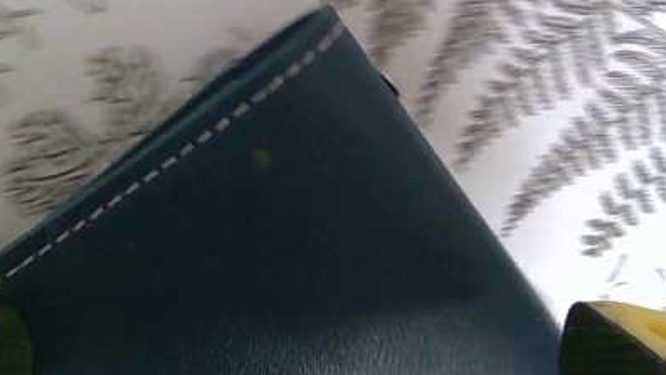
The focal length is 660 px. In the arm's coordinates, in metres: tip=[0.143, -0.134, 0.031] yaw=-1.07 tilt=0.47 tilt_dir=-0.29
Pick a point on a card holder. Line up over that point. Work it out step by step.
Card holder: at (290, 313)
Going straight down, the gripper lands at: (274, 314)
Offset right in the image: about 0.002 m
Offset up in the image: about 0.000 m
Image right, in the arm's axes = (cos(yaw), sin(yaw)) = (cos(-1.07), sin(-1.07)) = (0.480, -0.877)
Image up, in the arm's axes = (-sin(yaw), cos(yaw)) = (0.877, 0.480)
Move = offset right * image right + offset up * image up = 0.002 * (0.480, -0.877) + 0.000 * (0.877, 0.480) = (0.001, -0.002) m
Target = tip + move = (0.143, -0.134) + (0.001, -0.002) = (0.144, -0.136) m
Length of the move = sqrt(0.001^2 + (-0.002)^2) = 0.002 m
Already lined up (within 0.02 m)? 0.002 < 0.02, so yes
